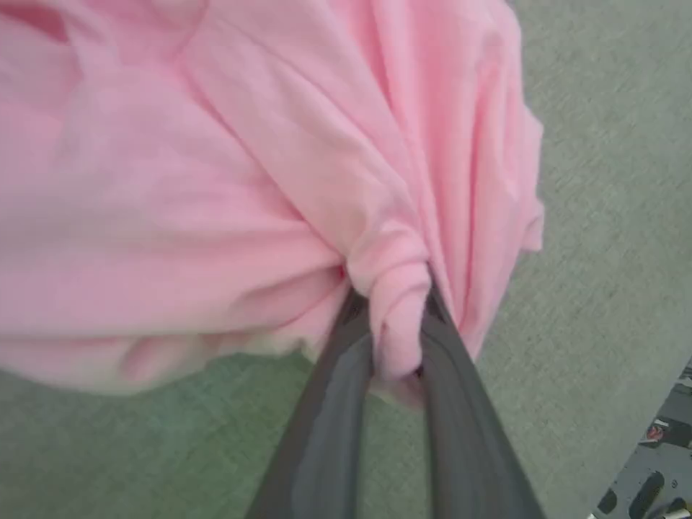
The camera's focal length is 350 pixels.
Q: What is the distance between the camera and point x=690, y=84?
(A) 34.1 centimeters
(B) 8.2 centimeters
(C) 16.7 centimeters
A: C
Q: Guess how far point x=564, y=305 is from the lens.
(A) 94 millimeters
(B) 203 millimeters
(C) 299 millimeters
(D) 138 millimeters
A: D
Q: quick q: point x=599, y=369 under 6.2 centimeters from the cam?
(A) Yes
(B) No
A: B
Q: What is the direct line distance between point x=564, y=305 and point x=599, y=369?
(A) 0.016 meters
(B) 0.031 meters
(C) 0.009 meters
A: B
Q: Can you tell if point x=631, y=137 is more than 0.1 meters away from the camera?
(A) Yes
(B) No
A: A
